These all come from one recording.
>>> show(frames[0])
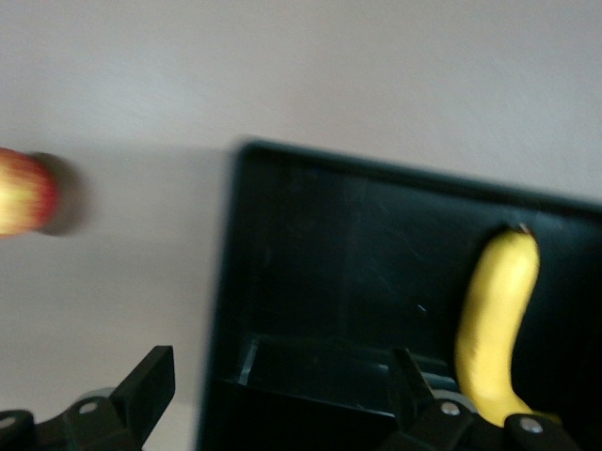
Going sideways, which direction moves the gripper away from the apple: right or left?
right
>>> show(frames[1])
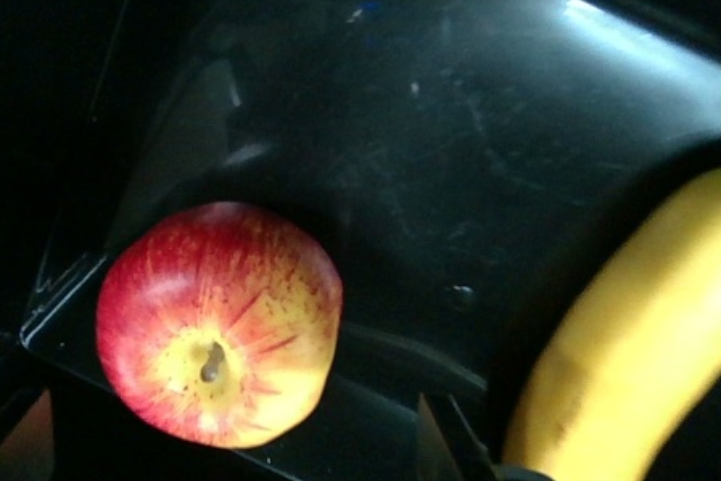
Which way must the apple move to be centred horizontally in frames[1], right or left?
right
